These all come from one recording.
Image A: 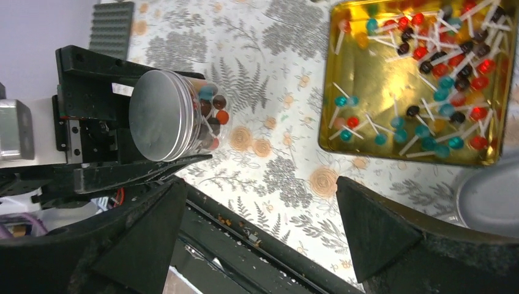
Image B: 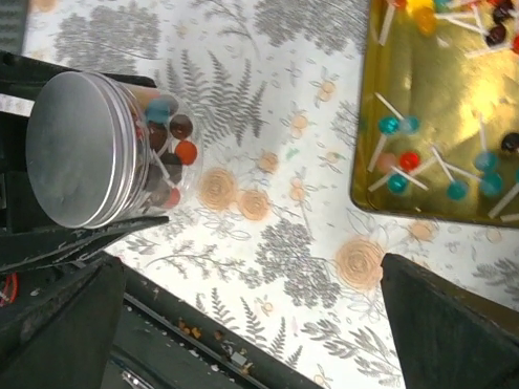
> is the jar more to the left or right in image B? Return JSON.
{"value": "left"}
